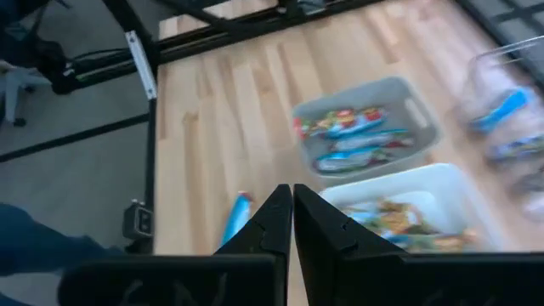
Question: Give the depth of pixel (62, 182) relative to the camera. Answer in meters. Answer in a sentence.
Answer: Pixel (62, 182) sits about 1.63 m away.

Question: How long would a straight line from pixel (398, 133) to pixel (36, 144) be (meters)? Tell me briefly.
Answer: Around 2.24 m, point to point.

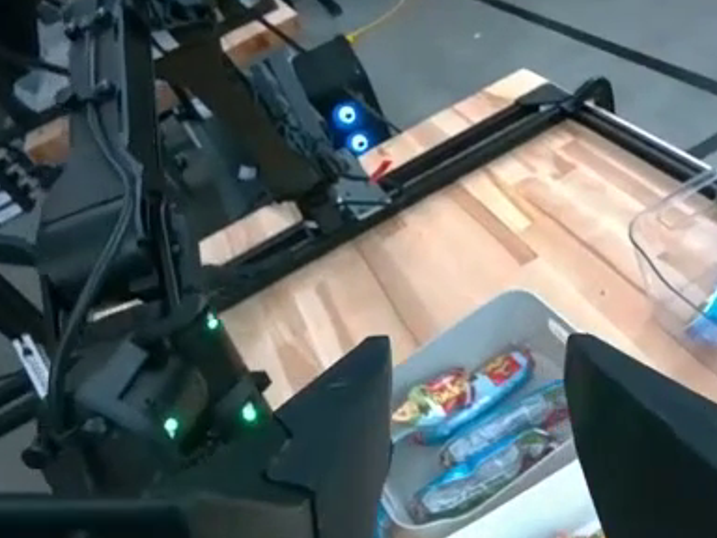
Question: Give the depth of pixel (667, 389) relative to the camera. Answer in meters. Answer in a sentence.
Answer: Pixel (667, 389) sits about 0.08 m away.

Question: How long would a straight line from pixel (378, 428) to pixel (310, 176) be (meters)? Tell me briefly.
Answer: Around 0.67 m, point to point.

